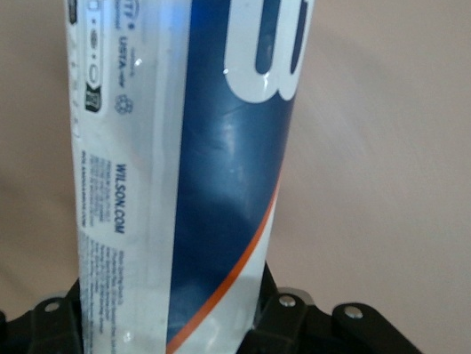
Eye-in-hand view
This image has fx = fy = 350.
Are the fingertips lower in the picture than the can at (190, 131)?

yes

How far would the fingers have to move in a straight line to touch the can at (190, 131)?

10 centimetres

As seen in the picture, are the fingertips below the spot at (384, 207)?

yes

